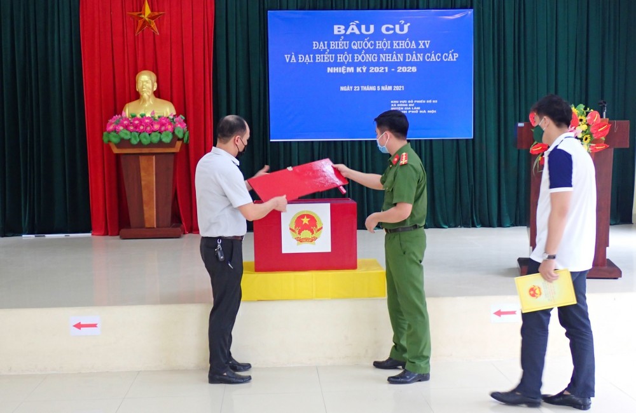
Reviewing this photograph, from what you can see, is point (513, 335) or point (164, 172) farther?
point (164, 172)

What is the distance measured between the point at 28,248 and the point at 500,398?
4505mm

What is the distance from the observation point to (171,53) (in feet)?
21.4

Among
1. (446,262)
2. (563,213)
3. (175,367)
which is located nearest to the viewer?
(563,213)

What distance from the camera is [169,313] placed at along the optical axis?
343 cm

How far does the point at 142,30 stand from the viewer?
6.39m

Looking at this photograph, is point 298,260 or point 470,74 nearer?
point 298,260

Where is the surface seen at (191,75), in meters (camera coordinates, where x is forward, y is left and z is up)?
(6.49, 1.26, 1.30)

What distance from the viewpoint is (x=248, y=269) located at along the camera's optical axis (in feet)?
11.7

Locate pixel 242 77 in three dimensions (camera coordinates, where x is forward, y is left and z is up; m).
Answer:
(6.61, 0.76, 1.30)

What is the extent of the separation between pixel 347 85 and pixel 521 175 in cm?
209

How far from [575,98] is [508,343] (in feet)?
13.7

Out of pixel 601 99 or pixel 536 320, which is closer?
pixel 536 320

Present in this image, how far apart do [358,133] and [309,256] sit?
327 cm

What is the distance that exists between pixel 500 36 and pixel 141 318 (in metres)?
4.93

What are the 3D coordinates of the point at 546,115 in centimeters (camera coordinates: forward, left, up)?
(259, -91, 36)

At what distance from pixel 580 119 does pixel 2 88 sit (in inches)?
216

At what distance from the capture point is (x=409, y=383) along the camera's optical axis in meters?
3.10

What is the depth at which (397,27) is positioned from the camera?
654 centimetres

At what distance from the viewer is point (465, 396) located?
2.96 m

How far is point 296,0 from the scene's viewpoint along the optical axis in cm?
656

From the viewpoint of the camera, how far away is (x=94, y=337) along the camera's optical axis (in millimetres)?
3396

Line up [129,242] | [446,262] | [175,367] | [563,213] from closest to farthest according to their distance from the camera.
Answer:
[563,213] → [175,367] → [446,262] → [129,242]
